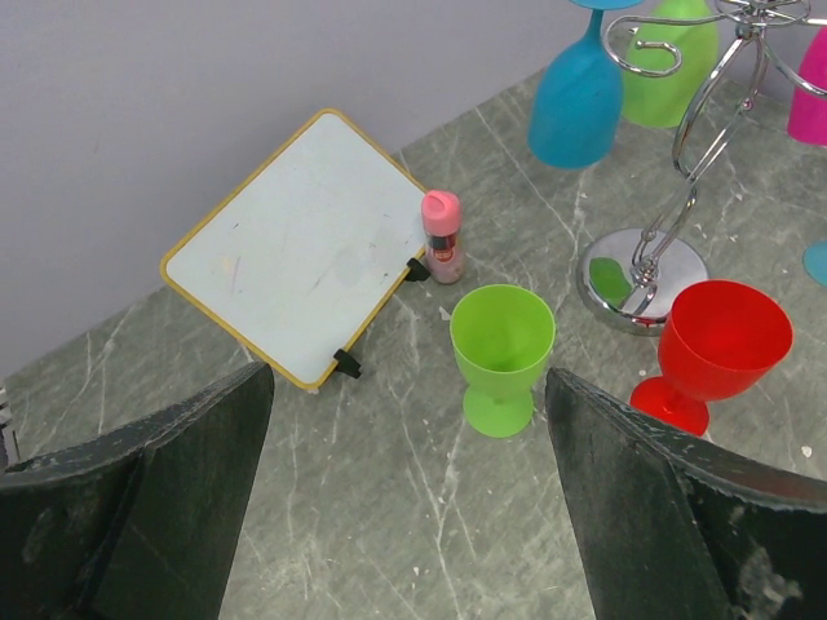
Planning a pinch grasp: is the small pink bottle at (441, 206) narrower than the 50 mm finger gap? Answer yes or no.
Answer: Yes.
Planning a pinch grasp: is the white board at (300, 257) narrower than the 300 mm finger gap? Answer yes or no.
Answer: Yes.
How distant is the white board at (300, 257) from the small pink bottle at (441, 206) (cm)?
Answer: 17.2 cm.
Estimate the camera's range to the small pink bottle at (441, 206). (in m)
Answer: 0.531 m.
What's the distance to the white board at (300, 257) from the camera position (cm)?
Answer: 57.9 cm.
